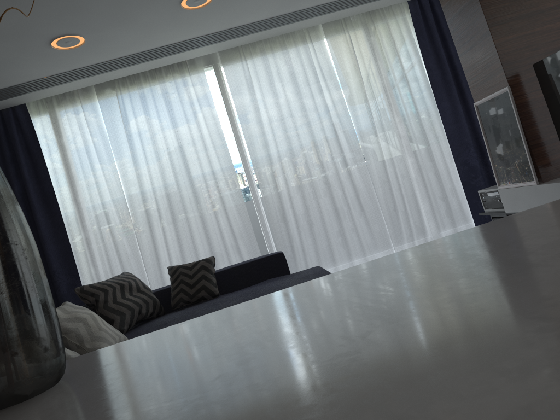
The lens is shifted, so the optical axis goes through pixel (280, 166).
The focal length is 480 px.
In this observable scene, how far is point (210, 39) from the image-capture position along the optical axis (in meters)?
4.49

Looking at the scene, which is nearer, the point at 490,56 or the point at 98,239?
the point at 490,56

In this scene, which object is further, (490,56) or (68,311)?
(490,56)

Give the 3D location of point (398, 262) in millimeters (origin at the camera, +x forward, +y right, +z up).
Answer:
(602, 148, -119)

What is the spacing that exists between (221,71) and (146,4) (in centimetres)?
162

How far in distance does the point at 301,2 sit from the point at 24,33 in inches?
88.2

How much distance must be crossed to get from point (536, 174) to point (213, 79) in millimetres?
3171

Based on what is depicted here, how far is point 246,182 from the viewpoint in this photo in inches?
196

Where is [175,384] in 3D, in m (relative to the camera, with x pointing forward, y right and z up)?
(0.38, -0.08, -0.17)

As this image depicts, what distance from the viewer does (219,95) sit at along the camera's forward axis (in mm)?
5048

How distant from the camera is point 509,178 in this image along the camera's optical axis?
3.60 m

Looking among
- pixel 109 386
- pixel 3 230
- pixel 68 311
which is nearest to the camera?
pixel 109 386

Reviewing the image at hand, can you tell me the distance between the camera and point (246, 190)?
4.96 m

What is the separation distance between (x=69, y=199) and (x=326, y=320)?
15.8 ft

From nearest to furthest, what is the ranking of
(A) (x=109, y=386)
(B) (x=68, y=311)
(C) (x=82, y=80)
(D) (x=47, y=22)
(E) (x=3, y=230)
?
(A) (x=109, y=386), (B) (x=68, y=311), (D) (x=47, y=22), (C) (x=82, y=80), (E) (x=3, y=230)

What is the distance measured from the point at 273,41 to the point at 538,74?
2618 mm

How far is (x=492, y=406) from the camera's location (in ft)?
0.68

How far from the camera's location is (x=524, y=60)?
11.1 ft

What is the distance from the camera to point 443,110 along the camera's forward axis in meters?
5.04

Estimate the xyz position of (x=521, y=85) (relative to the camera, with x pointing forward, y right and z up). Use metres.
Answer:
(3.35, 1.68, 0.57)

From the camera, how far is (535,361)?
24 cm

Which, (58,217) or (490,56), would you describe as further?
(58,217)

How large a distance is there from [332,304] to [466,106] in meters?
5.04
